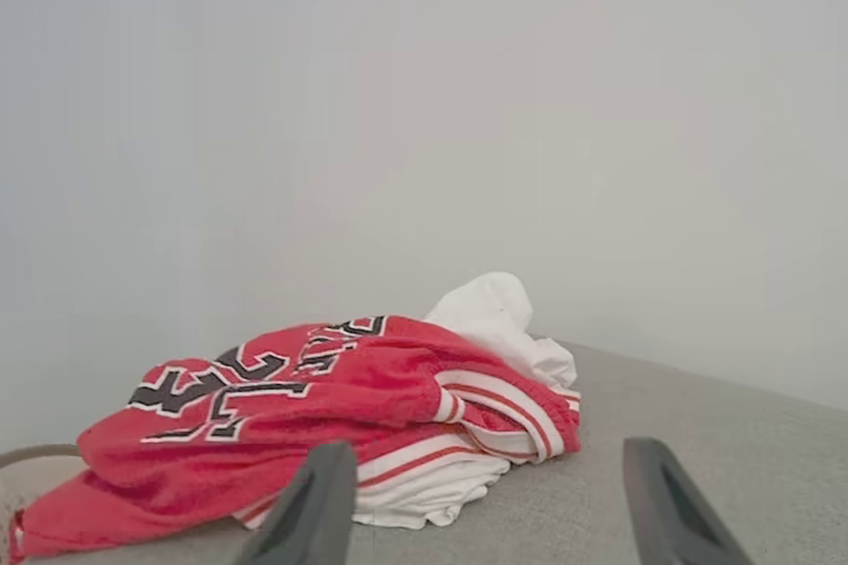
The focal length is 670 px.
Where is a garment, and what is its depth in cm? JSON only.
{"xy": [373, 383], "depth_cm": 33.1}
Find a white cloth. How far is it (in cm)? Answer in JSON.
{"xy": [482, 311], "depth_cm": 41.4}
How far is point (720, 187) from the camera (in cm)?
60.3
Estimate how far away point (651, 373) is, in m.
0.513
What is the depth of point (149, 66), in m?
0.733
